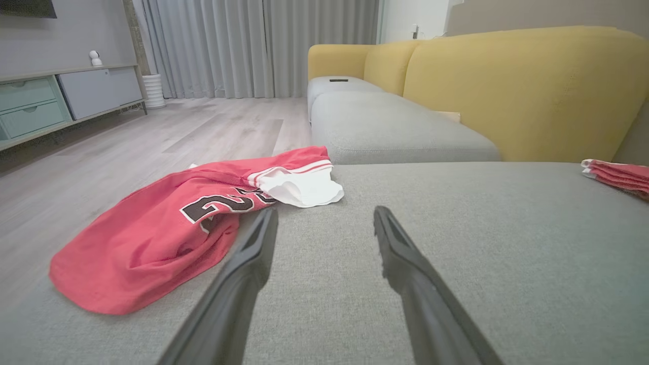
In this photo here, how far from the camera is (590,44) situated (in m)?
0.58

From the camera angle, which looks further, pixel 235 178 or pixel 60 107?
pixel 60 107

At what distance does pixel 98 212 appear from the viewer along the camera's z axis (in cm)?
102.1

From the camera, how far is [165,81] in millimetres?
3478

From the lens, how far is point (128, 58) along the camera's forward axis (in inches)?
109.40

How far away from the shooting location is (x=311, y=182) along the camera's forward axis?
0.39 meters

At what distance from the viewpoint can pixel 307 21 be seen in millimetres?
3270

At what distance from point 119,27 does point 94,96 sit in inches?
53.51

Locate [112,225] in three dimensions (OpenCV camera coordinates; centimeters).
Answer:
(-25.3, 3.8, 28.7)

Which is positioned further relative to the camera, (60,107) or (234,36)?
(234,36)

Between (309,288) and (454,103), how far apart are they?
1.14 m

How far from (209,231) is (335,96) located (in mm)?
1288

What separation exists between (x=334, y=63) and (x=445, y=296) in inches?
120.24

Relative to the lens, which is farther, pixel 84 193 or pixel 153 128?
pixel 153 128

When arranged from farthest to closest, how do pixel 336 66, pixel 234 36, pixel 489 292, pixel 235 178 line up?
pixel 234 36 > pixel 336 66 > pixel 235 178 > pixel 489 292

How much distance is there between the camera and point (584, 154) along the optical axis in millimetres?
688

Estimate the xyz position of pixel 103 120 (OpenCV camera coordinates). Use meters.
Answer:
(-2.224, -0.732, 2.401)

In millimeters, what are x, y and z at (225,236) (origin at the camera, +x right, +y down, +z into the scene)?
(-113, 50, 282)

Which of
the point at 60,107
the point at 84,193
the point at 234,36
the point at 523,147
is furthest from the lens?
the point at 234,36

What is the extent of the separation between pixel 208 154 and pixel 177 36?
2.75 metres

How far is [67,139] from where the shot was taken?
1.87 m

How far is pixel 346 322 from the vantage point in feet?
0.70

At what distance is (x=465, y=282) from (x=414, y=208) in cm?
12.7
